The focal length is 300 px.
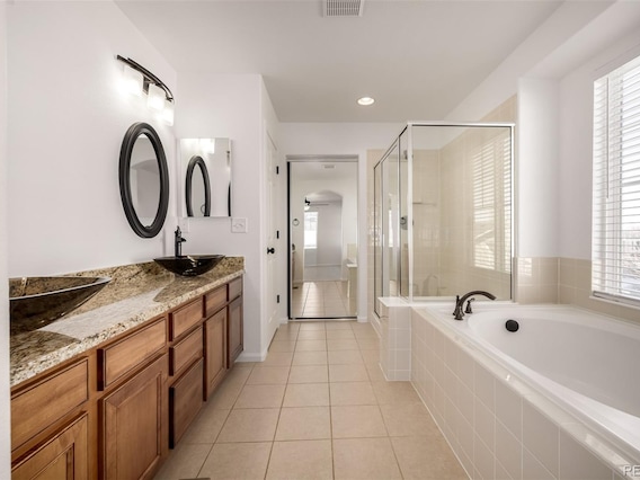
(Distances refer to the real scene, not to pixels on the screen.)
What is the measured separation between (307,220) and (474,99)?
15.5 feet

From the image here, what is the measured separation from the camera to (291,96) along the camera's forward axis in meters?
2.98

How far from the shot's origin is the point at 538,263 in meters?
2.12

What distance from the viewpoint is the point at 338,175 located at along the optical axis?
557 centimetres

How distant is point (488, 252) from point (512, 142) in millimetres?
881

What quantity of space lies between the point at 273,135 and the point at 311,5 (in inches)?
60.3

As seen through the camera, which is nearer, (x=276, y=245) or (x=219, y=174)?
(x=219, y=174)

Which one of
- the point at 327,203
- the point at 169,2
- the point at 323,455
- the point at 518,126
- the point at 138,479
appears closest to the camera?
the point at 138,479

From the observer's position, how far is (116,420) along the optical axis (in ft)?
3.41

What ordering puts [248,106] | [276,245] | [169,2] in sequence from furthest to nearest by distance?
[276,245]
[248,106]
[169,2]

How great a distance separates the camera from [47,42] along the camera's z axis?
4.69ft

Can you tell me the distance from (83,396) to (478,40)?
9.16ft

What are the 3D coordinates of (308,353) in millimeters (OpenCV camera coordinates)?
(-100, 1048, 2783)

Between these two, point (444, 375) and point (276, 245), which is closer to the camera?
point (444, 375)

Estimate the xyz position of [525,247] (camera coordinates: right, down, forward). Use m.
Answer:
(1.53, 0.05, 2.13)

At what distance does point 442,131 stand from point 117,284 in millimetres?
2574

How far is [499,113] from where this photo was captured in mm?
2359

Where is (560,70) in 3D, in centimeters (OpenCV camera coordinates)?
(165, -116, 195)

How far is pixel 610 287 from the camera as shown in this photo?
1.71m

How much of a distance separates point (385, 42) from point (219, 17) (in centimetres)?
110

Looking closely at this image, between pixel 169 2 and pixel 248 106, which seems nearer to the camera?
pixel 169 2

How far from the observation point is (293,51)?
87.7 inches

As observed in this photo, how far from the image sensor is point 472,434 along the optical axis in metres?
1.29
